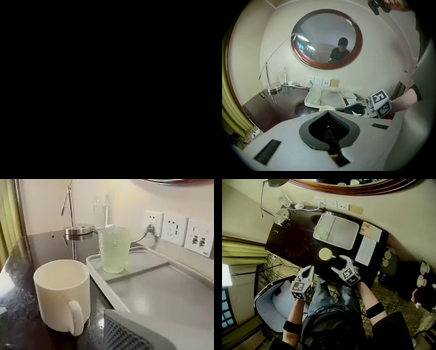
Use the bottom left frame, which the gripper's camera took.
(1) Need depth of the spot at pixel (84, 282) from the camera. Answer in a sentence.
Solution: As far as I can tell, the spot at pixel (84, 282) is 16.2 cm from the camera.
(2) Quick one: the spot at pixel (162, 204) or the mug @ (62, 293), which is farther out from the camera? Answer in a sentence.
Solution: As for the mug @ (62, 293) and the spot at pixel (162, 204), the farther away is the spot at pixel (162, 204).
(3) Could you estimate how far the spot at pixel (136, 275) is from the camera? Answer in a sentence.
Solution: Seen from the camera, the spot at pixel (136, 275) lies at a depth of 32.5 cm.
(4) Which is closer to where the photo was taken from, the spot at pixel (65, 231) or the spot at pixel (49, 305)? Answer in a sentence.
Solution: Of the spot at pixel (65, 231) and the spot at pixel (49, 305), the shallower in depth is the spot at pixel (49, 305).
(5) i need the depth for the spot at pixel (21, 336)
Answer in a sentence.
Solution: Looking through the camera, the spot at pixel (21, 336) is about 15.6 cm away.
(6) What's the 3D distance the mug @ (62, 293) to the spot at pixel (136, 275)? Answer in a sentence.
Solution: The spot at pixel (136, 275) lies at a distance from the mug @ (62, 293) of about 22.2 cm.
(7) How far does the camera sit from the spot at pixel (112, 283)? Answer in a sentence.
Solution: The range from the camera to the spot at pixel (112, 283) is 29.2 cm.
